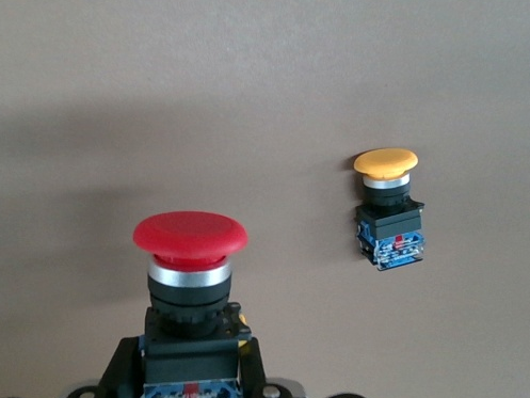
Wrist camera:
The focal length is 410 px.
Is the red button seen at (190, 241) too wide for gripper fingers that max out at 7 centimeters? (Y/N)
N
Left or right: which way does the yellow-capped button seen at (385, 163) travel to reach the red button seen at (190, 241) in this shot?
Left
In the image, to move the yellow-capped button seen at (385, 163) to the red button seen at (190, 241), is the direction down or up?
Down
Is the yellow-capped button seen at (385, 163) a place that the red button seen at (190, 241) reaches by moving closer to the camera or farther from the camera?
Farther
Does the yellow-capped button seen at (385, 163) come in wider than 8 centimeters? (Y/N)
N
